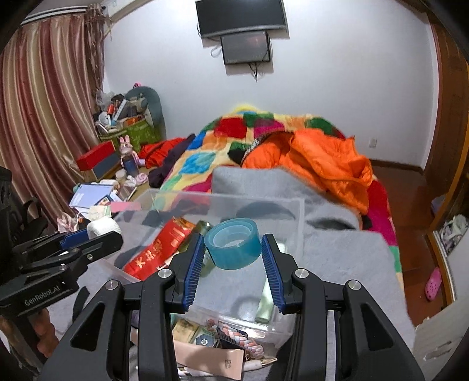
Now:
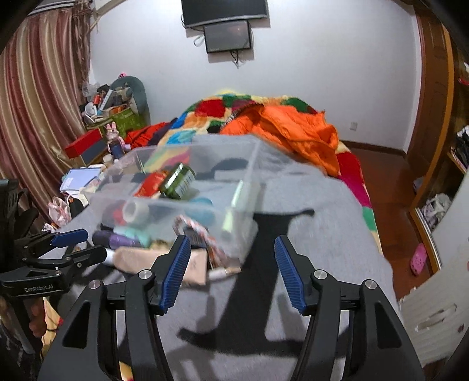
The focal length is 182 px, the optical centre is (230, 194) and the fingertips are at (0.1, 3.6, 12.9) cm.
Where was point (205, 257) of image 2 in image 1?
[241, 356]
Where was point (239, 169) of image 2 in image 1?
[270, 216]
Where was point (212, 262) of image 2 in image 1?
[247, 356]
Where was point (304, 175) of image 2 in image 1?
[344, 232]
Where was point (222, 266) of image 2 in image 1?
[258, 359]
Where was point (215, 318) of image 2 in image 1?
out of view
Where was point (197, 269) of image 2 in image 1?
[232, 367]
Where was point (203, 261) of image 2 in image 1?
[239, 360]
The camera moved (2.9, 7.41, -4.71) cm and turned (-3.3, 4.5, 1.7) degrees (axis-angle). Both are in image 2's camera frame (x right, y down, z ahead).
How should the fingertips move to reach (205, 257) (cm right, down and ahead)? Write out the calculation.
Match in image 1: (241, 356)
Lens distortion: too large to triangulate
Depth by eye ≈ 16.5 cm
Right of the camera ≈ -2.4 cm
Down from the camera ≈ 6.1 cm
Offset = (right, down, depth) - fingertips = (-2.4, 6.1, 16.5) - (0.1, 3.6, 12.9) = (-2.5, 2.5, 3.6) cm
Between the fingers? no
